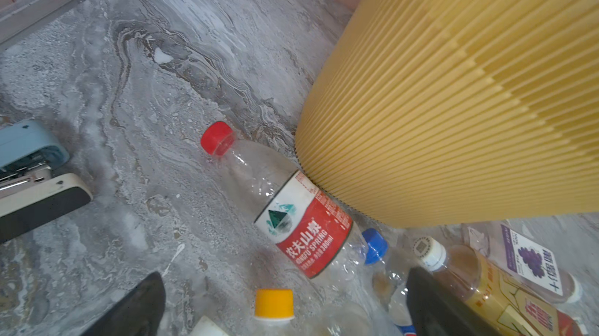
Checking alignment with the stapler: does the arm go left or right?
left
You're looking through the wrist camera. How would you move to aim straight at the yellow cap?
left 7 millimeters, then down 96 millimeters
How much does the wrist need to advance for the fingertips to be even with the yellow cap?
approx. 57 millimeters
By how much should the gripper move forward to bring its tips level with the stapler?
approx. 77 millimeters
